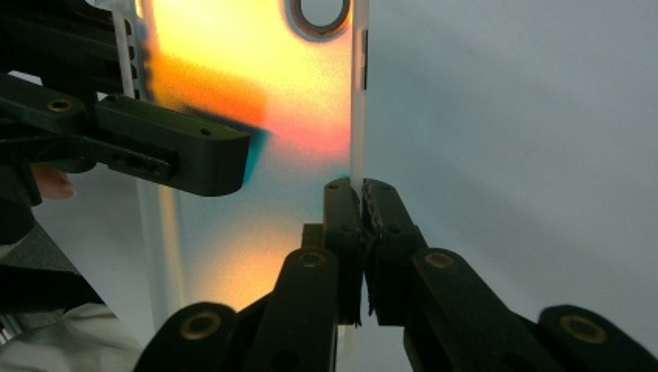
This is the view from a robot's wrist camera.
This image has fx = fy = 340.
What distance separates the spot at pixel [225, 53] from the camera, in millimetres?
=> around 141 mm
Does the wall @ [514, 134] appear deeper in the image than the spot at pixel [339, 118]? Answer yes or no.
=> yes
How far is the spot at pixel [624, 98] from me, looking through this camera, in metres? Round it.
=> around 0.16 m
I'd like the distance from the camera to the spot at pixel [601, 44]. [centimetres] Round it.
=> around 17 cm
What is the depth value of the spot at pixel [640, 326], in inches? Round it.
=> around 6 in
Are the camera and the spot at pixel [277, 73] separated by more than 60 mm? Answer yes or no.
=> yes
